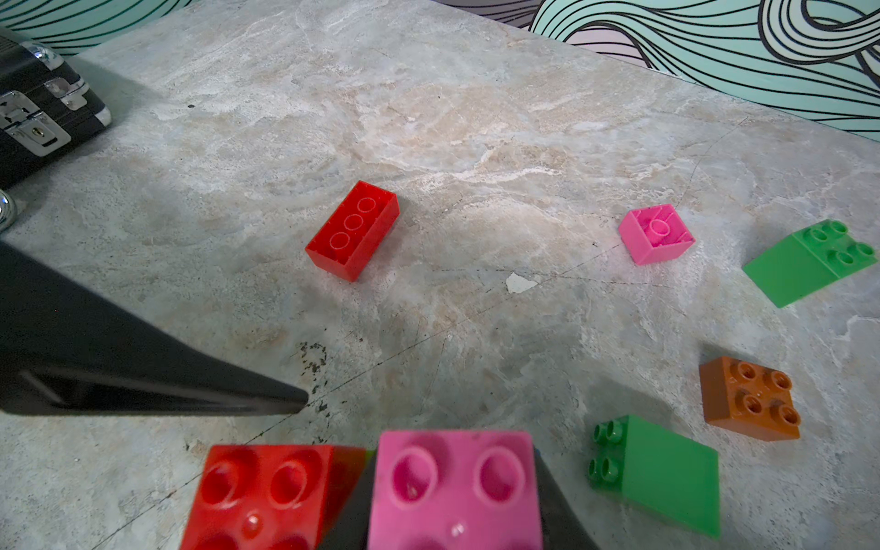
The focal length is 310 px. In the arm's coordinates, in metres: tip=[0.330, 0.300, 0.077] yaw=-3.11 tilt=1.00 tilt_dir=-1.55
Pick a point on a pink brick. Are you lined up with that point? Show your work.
Pink brick: pixel (454, 486)
Where the gripper would land if lowered straight down: (450, 448)
Error right in the picture ≈ 0.000 m
Error up in the picture ≈ -0.007 m
Picture right, in the arm's axes = (cos(yaw), sin(yaw)) = (cos(-3.11), sin(-3.11)) = (-1.000, -0.032)
Picture up, in the arm's axes = (-sin(yaw), cos(yaw)) = (0.032, -1.000)
Move = error right × picture right + error up × picture up = 0.000 × (-1.000, -0.032) + (-0.007) × (0.032, -1.000) = (0.000, 0.007) m
New position = tip + move = (0.330, 0.300) + (0.000, 0.007) = (0.330, 0.307) m
Distance to move = √(0.000² + 0.007²) = 0.007 m
Lined up (within 0.02 m)? 0.007 < 0.02, so yes
